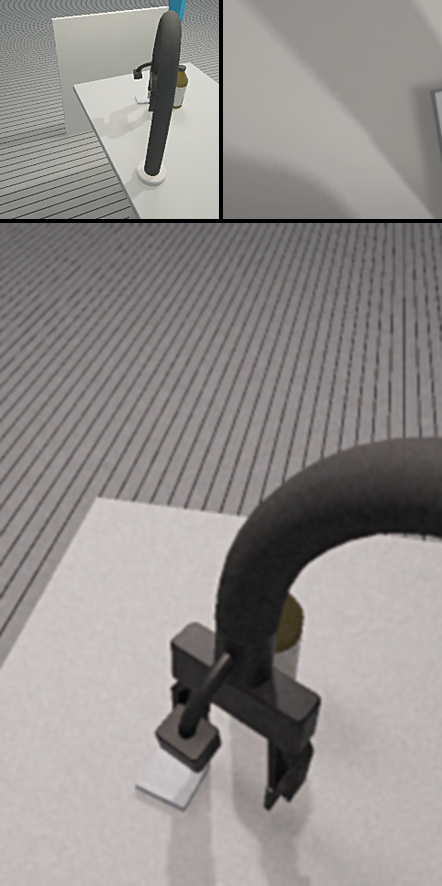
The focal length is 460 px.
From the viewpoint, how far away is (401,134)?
146 mm

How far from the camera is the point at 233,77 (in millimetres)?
147

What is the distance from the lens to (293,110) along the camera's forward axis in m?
0.147

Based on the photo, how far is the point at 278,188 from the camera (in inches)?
5.93
